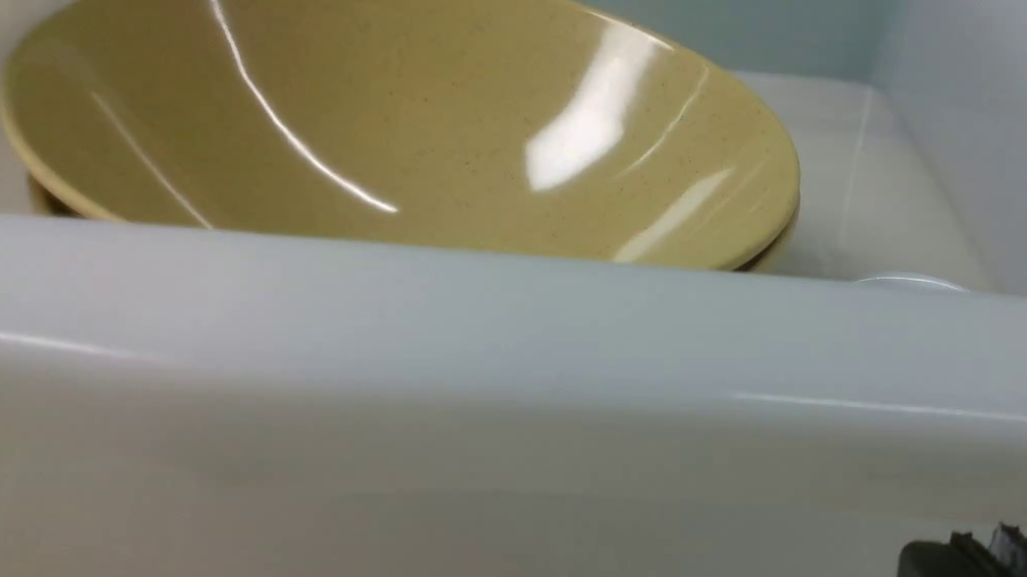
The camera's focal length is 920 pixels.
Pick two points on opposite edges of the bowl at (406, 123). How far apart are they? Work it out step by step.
Real span ≈ 21.9 cm
Edges: (1, 82), (794, 148)
Span in the image = √((794 − 1)² + (148 − 82)²) = 796 px
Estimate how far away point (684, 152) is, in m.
0.332
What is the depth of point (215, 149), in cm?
29.3
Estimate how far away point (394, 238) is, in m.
0.337
